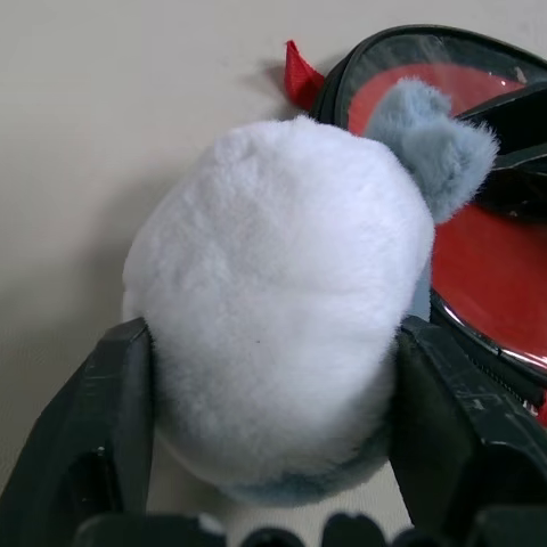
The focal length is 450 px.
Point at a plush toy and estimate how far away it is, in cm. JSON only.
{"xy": [278, 319], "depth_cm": 7.6}
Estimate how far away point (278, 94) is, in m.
0.172
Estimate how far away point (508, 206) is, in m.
0.171
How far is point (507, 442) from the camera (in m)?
0.060
